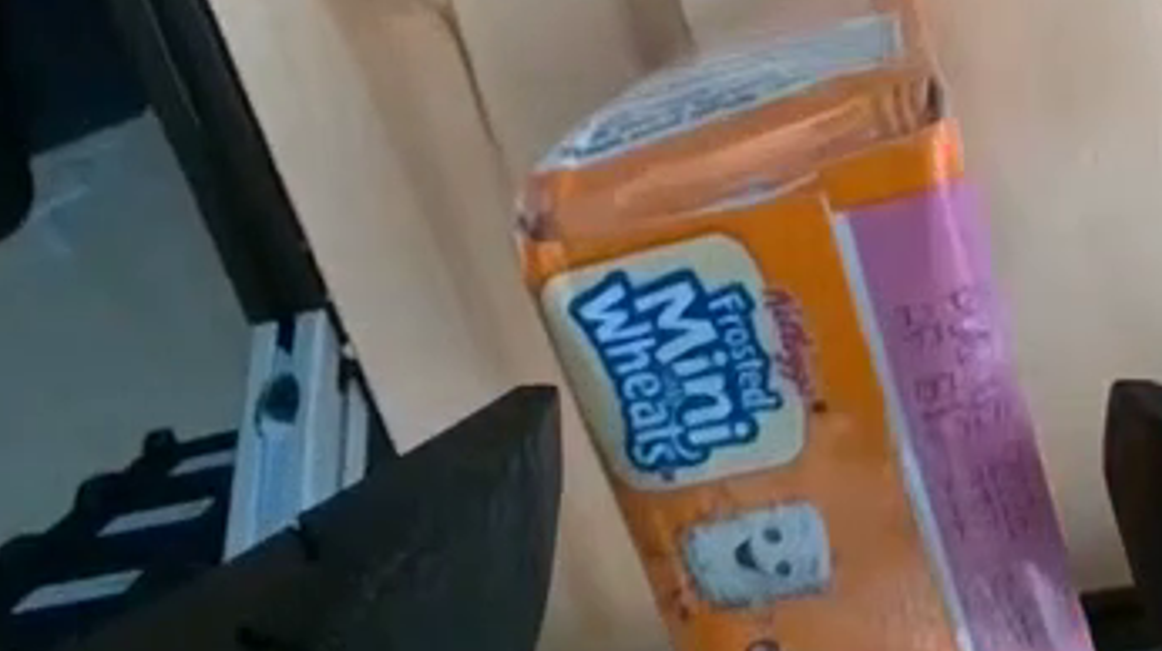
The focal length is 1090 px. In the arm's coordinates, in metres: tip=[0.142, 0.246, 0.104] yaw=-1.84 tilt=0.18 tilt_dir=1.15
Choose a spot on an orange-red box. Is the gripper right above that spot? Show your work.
Orange-red box: at (807, 441)
Going straight down, the gripper lands at: (851, 424)
Gap right in the picture ≈ -0.003 m
Gap up in the picture ≈ 0.004 m
Picture right, in the arm's axes = (cos(yaw), sin(yaw)) = (cos(-1.84), sin(-1.84)) = (-0.266, -0.964)
Picture up, in the arm's axes = (-sin(yaw), cos(yaw)) = (0.964, -0.266)
Move = gap right * picture right + gap up * picture up = -0.003 * (-0.266, -0.964) + 0.004 * (0.964, -0.266) = (0.005, 0.002) m
Goal = tip + move = (0.142, 0.246) + (0.005, 0.002) = (0.147, 0.248) m
Length of the move = sqrt(0.005^2 + 0.002^2) = 0.005 m
Lined up (within 0.02 m)? 0.005 < 0.02, so yes
